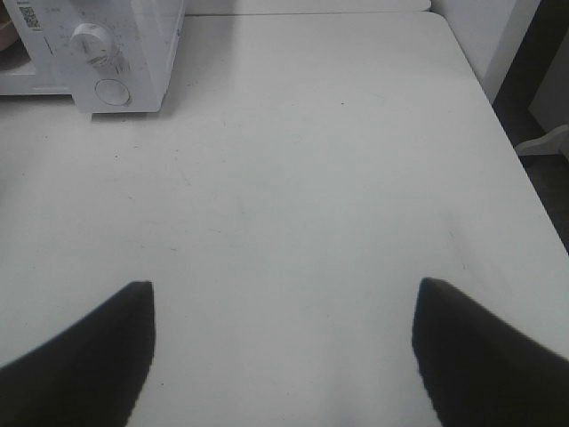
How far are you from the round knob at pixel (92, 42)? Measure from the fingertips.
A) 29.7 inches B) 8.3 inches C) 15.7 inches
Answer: C
